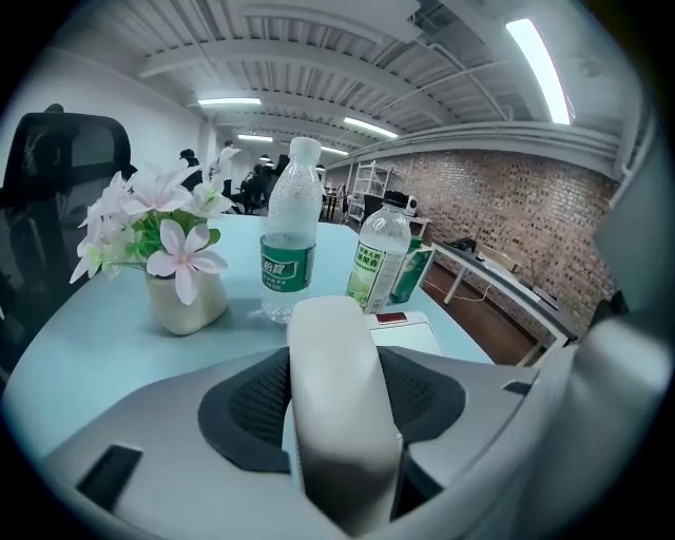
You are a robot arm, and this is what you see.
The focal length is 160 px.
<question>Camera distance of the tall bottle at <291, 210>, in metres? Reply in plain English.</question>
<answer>0.16 m or so.</answer>
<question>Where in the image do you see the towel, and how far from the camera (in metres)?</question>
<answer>I can't spot any towel.</answer>
